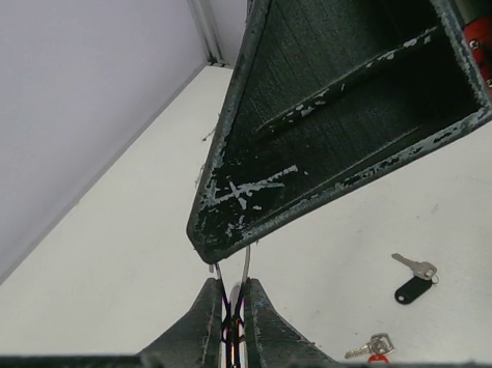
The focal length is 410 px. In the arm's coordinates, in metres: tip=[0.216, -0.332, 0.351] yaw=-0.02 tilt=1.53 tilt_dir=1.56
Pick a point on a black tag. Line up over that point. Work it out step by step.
Black tag: at (416, 285)
Going straight down, the gripper lands at: (238, 286)
Gap right in the image ~ 0.132 m
Gap up in the image ~ 0.169 m
Image right, in the arm's axes = (cos(yaw), sin(yaw)) = (cos(-0.02), sin(-0.02)) = (1.000, -0.020)
Image up, in the arm's axes = (-sin(yaw), cos(yaw)) = (0.020, 1.000)
Move = gap right * image right + gap up * image up = 0.132 * (1.000, -0.020) + 0.169 * (0.020, 1.000) = (0.135, 0.166) m
Target = tip + move = (0.216, -0.332) + (0.135, 0.166) = (0.351, -0.166) m
Distance to move = sqrt(0.135**2 + 0.166**2) = 0.214 m
Lined up before the move (within 0.02 m)? 0.214 >= 0.02, so no
